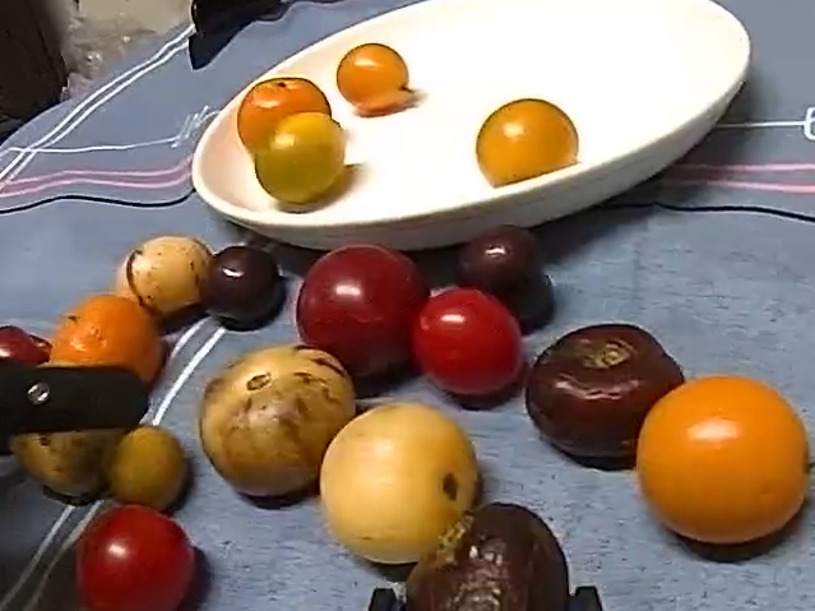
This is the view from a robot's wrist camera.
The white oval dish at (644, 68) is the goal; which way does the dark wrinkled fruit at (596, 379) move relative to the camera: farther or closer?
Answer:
farther
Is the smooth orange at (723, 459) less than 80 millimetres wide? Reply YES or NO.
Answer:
YES
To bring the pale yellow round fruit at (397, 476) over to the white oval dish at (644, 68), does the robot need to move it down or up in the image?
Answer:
up
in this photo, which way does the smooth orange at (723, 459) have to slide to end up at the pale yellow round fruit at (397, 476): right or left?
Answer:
left
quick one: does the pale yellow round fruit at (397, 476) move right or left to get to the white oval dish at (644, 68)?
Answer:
right
